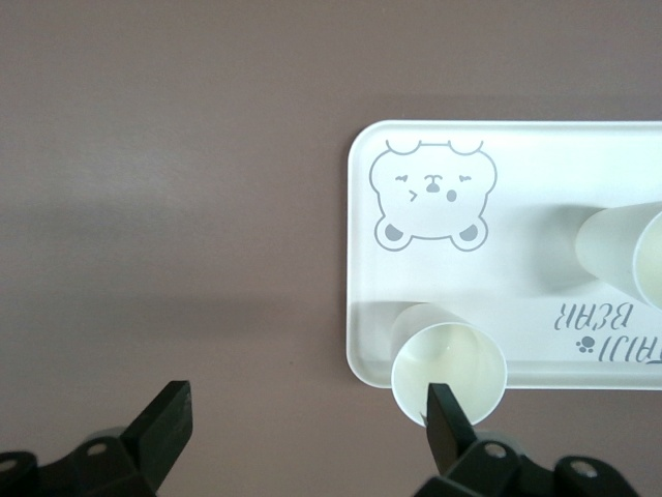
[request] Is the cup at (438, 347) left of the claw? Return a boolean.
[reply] false
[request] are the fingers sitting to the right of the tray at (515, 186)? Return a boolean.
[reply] false
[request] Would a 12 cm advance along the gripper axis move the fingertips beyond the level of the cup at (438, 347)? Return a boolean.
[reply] false
